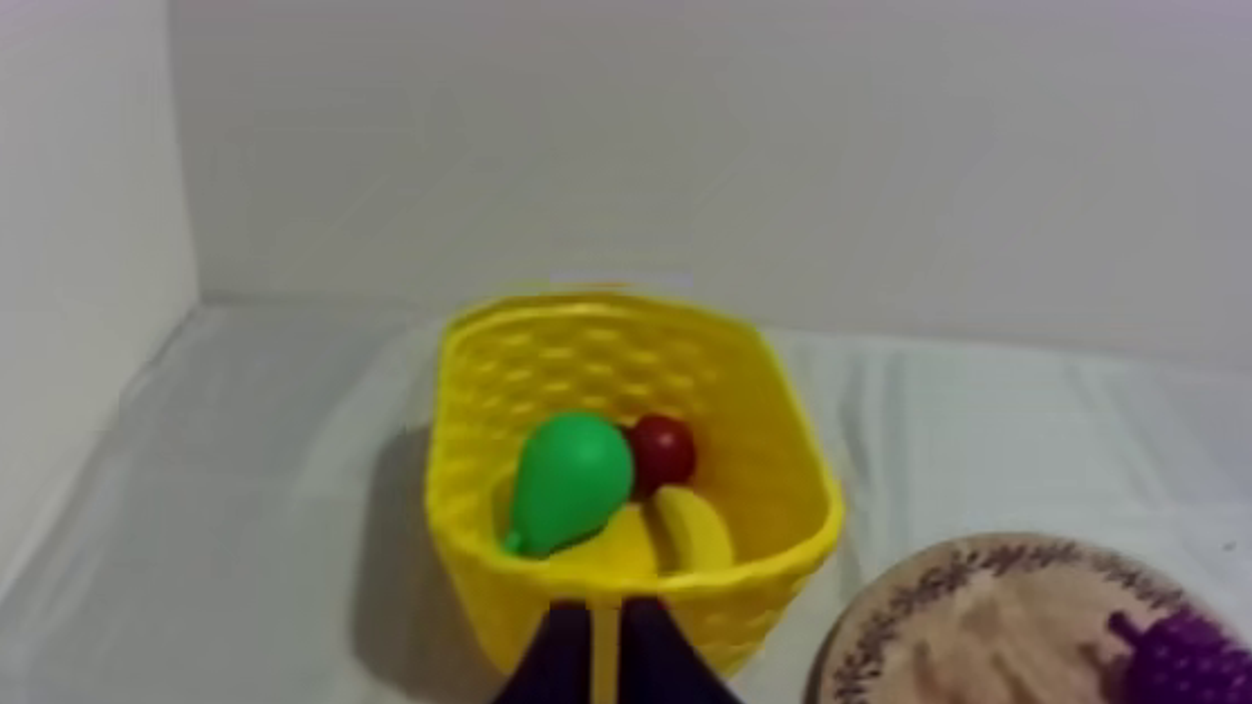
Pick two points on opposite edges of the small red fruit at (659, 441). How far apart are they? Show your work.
Actual size ~ 4.2 cm
Endpoints: (655, 416), (667, 482)
Size in the image = sqrt((667 - 655)**2 + (482 - 416)**2) = 67 px
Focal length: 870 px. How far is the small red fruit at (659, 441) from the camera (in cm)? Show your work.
Distance from the camera = focal length * actual size / size in the image = 870 * 4.2 / 67 = 54.5 cm
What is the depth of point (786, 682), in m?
0.445
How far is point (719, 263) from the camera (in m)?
0.724
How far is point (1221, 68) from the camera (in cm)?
57.5
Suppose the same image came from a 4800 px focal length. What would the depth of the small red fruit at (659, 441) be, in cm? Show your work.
Distance from the camera = focal length * actual size / size in the image = 4800 * 4.2 / 67 = 300.9 cm
